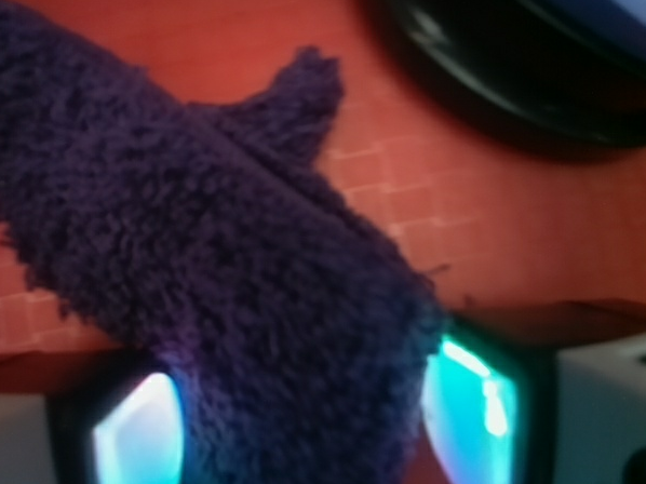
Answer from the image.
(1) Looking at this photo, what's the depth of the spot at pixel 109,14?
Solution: 7cm
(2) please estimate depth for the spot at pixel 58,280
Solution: 6cm
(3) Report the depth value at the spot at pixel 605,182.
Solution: 8cm
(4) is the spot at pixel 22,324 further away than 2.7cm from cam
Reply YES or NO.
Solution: YES
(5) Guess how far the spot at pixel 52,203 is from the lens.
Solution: 6cm
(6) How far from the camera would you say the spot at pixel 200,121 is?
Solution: 6cm
